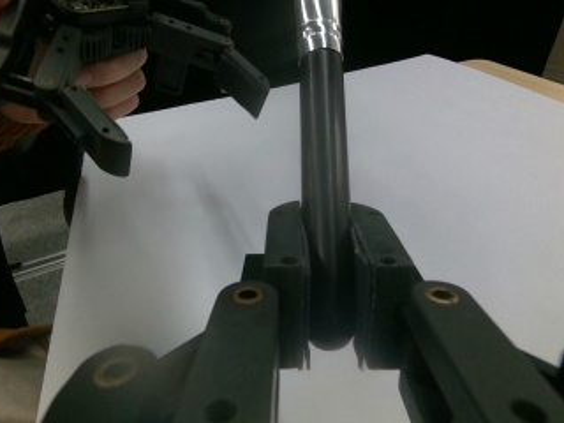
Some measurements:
[request] Along the viewing direction, how far away is pixel 247,371?
[reply] 2.0 in
[request] Work out how far pixel 353,168 is from the camera's viewpoint.
[reply] 13.5 in
[request] Find the depth of pixel 155,136.
[reply] 17.5 in
[request] depth from camera for pixel 409,274
[reply] 2.8 in
[request] When you look at this photo, can you tell me which of the two, pixel 133,96 or pixel 400,48, is positioned farther away from the camera that took it?
[reply] pixel 400,48
